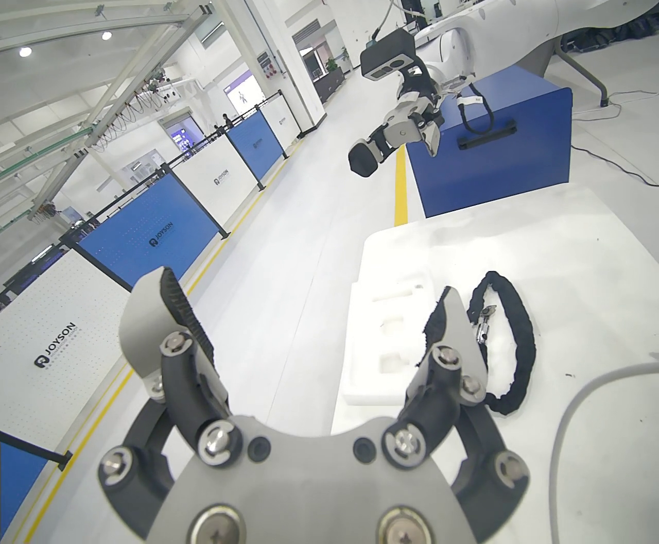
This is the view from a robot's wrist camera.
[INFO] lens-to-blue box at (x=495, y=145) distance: 2.1 ft
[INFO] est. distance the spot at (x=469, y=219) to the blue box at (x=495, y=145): 0.7 ft
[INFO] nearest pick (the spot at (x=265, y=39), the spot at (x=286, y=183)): The spot at (x=286, y=183)
